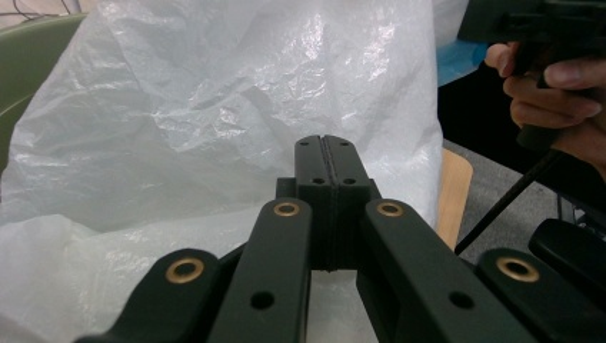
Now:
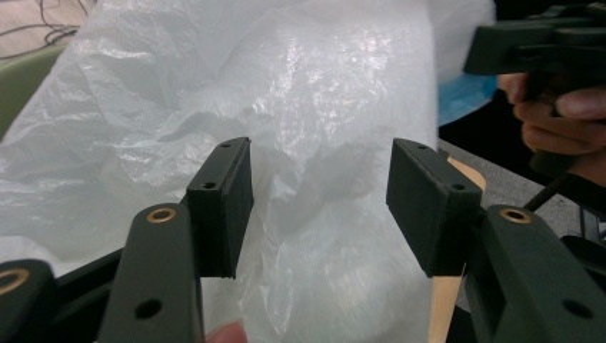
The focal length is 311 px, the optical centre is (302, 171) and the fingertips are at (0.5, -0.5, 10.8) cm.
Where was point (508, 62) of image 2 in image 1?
[499, 30]
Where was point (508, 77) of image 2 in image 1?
[498, 53]
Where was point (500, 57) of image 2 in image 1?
[493, 25]
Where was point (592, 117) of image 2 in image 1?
[575, 87]
